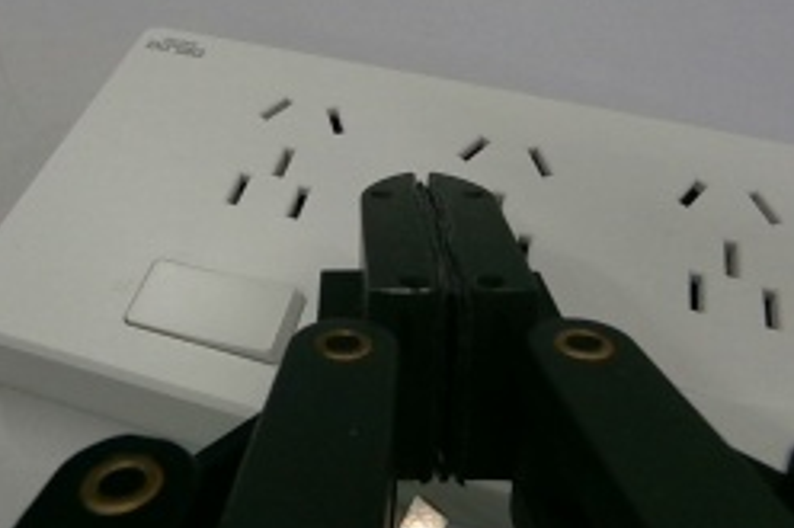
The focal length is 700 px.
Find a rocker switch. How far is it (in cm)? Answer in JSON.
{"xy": [216, 305], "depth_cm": 12.2}
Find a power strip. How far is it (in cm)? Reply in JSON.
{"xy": [581, 235], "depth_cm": 13.1}
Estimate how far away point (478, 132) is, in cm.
14.8
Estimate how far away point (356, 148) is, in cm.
14.6
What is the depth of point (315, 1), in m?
0.217
